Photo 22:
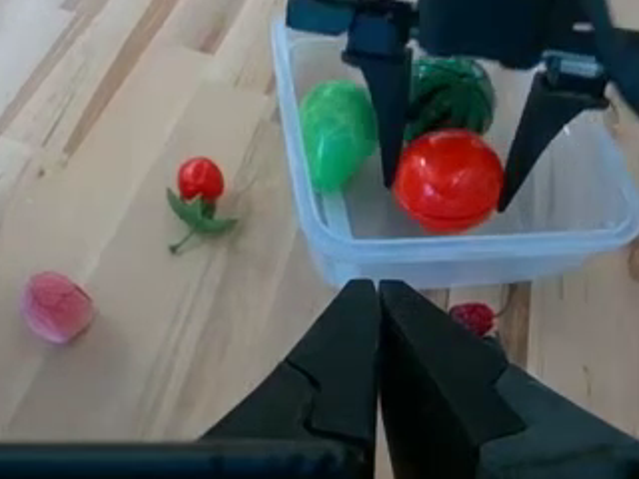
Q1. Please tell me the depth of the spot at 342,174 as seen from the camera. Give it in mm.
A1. about 352 mm

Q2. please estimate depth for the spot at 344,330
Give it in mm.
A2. about 85 mm

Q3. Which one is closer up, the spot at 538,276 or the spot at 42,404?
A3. the spot at 42,404

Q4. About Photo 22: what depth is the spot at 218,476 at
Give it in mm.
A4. about 35 mm

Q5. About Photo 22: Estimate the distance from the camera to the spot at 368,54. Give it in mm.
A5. about 312 mm

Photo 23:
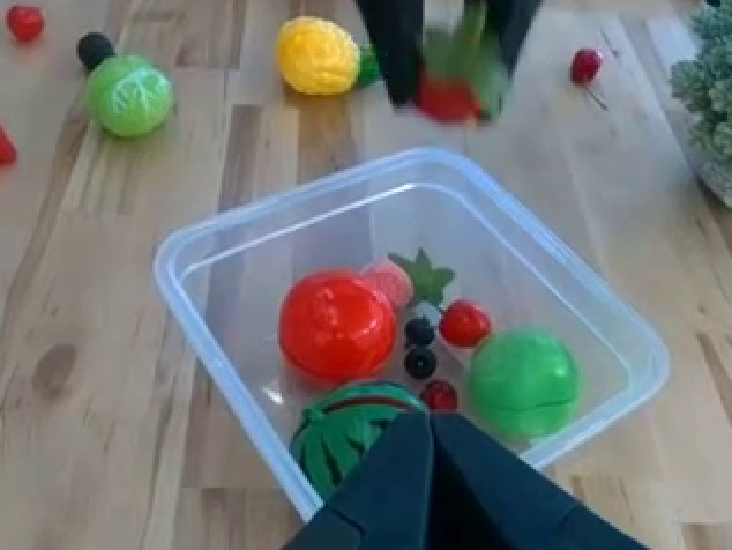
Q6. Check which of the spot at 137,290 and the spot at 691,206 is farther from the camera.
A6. the spot at 691,206

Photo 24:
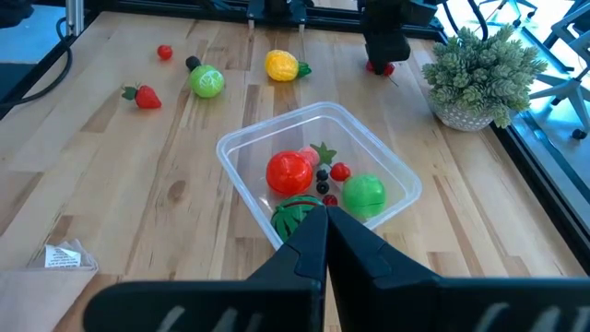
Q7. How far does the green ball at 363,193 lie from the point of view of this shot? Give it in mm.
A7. about 303 mm

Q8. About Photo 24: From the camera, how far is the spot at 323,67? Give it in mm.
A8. about 568 mm

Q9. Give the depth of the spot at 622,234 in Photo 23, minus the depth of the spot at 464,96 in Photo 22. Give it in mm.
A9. 109 mm

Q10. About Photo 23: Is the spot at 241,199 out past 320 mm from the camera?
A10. yep

